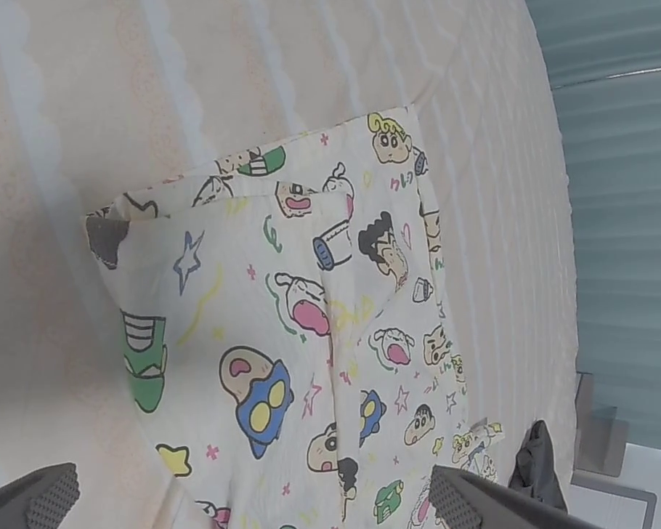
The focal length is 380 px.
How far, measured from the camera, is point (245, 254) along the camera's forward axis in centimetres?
18.6

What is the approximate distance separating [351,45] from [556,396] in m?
1.10

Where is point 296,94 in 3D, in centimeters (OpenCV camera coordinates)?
(-2.0, -11.4, 24.2)

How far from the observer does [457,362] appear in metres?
0.40

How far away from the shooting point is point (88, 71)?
140 millimetres

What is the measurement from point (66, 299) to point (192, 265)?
0.186 feet

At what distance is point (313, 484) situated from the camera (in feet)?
0.74

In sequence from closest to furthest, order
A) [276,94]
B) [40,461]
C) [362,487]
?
[40,461], [276,94], [362,487]

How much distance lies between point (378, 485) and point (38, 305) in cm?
30.8

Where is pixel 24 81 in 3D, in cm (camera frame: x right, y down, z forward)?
(-12.5, -8.1, 11.7)

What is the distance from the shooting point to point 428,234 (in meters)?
0.35

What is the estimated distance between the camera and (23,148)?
11.9 centimetres

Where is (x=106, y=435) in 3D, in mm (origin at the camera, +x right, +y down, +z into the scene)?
(-98, 77, 139)

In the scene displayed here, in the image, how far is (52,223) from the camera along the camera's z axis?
128 millimetres

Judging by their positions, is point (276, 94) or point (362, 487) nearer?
point (276, 94)

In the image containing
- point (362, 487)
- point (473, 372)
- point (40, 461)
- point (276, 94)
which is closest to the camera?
point (40, 461)

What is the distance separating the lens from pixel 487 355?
1.669 feet

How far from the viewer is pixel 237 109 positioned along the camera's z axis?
0.20 metres

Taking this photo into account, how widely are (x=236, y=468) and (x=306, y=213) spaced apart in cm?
14.7

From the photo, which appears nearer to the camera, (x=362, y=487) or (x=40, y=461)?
(x=40, y=461)

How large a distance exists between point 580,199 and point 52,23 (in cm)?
163.2

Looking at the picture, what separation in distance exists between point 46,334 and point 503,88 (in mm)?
723

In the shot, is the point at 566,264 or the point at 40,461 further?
the point at 566,264
